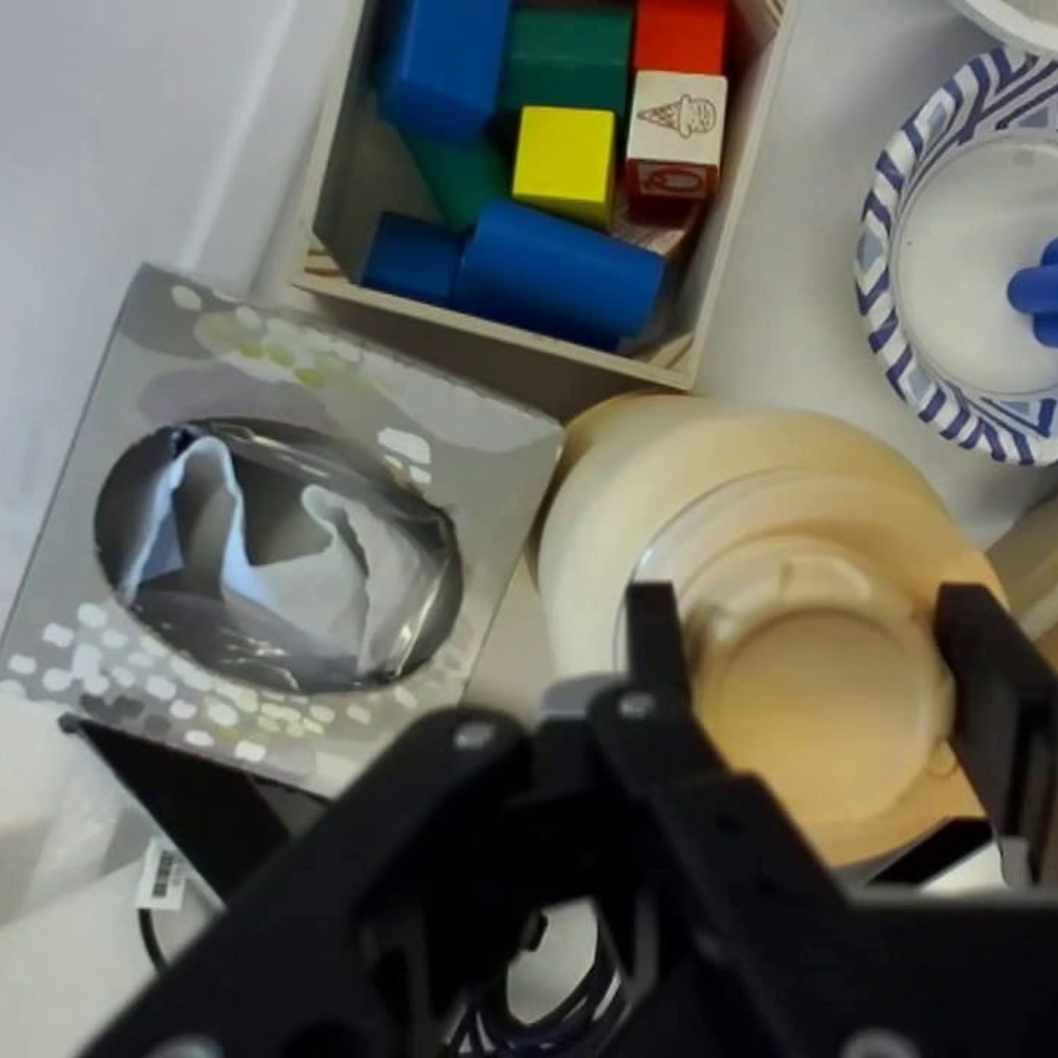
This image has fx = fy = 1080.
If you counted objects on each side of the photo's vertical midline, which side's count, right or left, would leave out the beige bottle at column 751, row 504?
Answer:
left
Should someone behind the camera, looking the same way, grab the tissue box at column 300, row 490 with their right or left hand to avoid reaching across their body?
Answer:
left
